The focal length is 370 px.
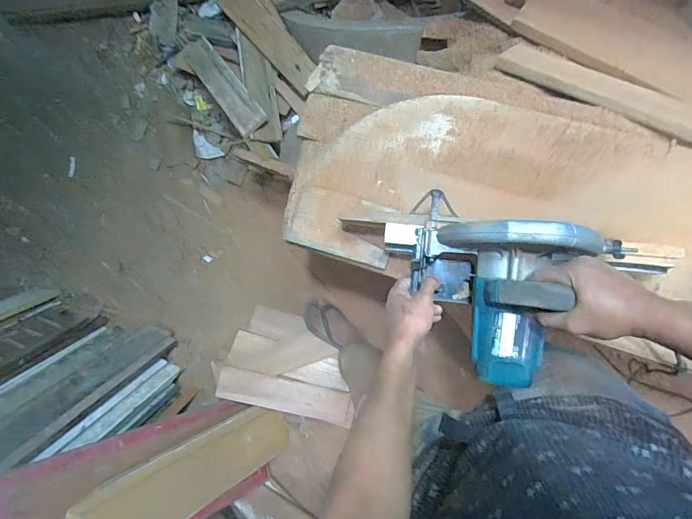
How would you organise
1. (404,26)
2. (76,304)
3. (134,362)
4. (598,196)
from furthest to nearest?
(76,304), (134,362), (404,26), (598,196)

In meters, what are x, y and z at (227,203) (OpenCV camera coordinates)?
(-0.445, -0.210, 1.407)

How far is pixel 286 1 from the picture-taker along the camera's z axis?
129.6 centimetres

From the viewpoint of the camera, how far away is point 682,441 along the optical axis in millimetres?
427

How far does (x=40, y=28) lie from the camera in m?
1.462

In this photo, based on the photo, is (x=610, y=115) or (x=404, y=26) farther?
(x=404, y=26)

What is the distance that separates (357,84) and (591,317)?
0.609 meters

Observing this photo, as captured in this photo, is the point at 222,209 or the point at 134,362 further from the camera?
the point at 222,209

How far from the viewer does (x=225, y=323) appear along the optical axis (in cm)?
144.9

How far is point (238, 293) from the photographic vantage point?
1444 mm

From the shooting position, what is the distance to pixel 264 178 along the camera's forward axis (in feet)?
4.460

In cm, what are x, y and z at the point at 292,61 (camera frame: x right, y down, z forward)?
(-18.6, -68.4, 129.0)

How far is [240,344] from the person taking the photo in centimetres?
131.5

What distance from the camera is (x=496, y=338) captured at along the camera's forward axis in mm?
504

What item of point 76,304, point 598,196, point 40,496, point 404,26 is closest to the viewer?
point 598,196

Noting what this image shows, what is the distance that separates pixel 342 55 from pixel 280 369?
3.146ft

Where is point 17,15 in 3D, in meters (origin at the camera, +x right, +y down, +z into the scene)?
(-1.261, -0.936, 1.437)

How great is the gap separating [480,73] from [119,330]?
4.848 ft

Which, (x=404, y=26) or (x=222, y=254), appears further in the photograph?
(x=222, y=254)

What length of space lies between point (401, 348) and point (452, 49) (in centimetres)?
81.1

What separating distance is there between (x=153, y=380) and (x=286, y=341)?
45.9cm

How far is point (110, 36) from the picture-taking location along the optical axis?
56.61 inches

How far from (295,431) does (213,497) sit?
0.323 meters
